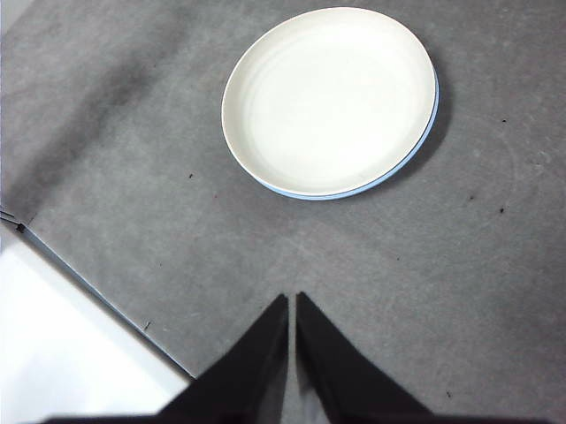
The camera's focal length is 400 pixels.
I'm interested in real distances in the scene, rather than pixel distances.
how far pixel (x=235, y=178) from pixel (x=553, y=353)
12.1 in

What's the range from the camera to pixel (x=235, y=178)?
16.3 in

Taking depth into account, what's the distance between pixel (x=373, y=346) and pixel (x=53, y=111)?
19.9 in

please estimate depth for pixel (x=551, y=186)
12.5 in

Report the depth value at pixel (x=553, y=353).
11.0 in

